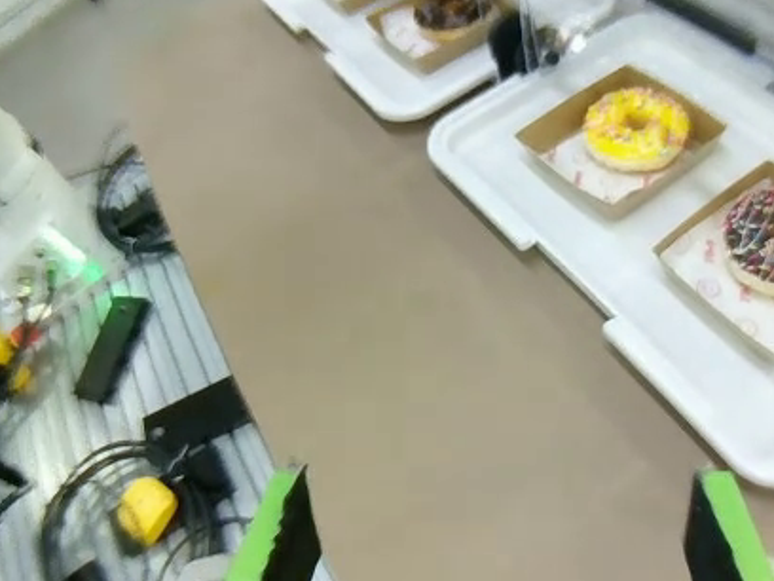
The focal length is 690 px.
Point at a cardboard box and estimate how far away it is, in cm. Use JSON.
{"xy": [767, 323], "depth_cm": 47.9}
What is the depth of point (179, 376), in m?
0.760
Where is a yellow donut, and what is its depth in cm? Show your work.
Pixel: (638, 128)
Opposite edges: (585, 130), (689, 130)
Size in the image = 689 − 585 = 104 px
Real size ≈ 9.3 cm
Distance from the camera = focal length × real size ÷ size in the image = 690 × 9.3 ÷ 104 = 61.7 cm
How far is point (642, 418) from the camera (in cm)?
46.9
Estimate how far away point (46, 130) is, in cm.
260.2
